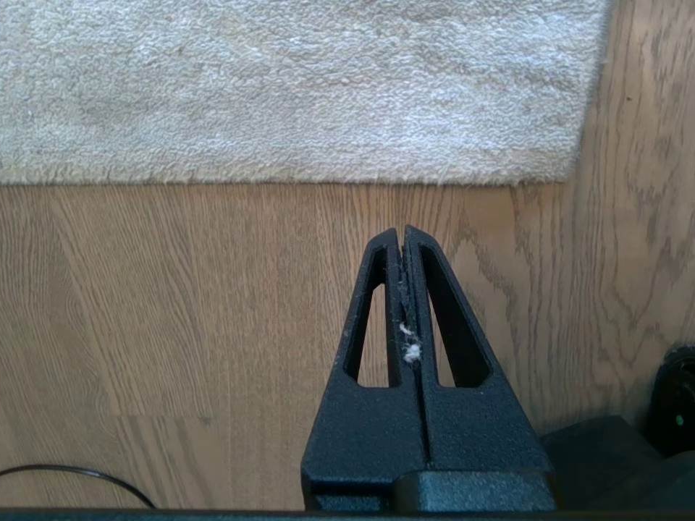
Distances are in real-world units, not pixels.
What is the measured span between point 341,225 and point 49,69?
11.00 inches

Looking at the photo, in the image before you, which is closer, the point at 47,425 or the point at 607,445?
the point at 607,445

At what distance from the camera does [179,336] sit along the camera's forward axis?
51.1cm

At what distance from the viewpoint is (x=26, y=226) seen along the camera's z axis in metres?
0.470

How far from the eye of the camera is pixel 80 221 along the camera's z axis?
464 mm

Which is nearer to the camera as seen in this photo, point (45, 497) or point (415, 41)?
point (415, 41)

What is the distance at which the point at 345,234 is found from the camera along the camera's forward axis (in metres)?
0.456

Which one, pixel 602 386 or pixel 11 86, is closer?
pixel 11 86

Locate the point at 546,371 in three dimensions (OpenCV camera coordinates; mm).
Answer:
(219, 122, 510)

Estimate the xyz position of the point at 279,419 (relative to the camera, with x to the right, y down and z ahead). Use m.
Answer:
(-0.079, 0.185, 0.549)

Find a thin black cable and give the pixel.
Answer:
(41, 467)

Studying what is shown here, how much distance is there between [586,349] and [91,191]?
0.525 meters

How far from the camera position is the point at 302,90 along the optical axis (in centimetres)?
39.7

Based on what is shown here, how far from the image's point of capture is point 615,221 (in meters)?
0.439

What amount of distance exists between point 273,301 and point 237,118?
0.183 meters

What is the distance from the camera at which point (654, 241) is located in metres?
0.445

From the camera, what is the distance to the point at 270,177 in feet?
1.397

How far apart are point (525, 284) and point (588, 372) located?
13.7 cm
